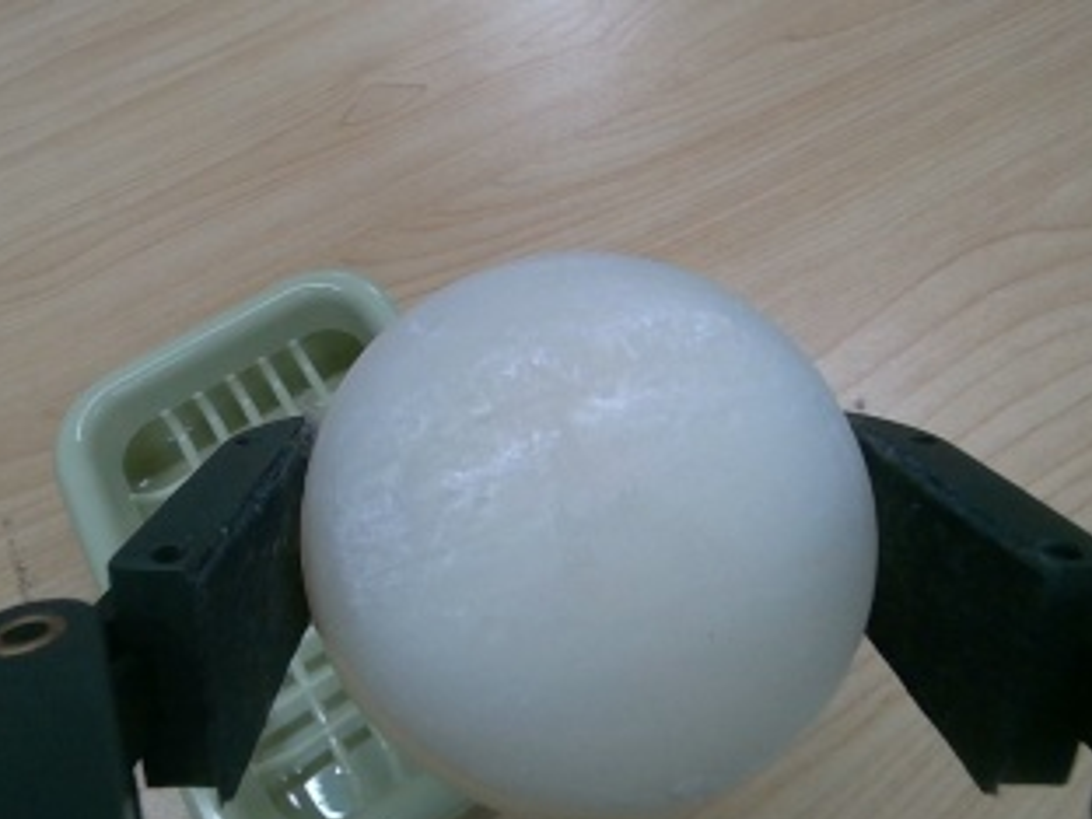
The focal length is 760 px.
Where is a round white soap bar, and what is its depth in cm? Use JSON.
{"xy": [586, 516], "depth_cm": 7.2}
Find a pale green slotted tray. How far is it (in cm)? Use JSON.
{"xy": [253, 372], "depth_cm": 19.0}
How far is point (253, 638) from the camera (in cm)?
7.6
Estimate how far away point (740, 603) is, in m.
0.072
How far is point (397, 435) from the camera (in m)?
0.078
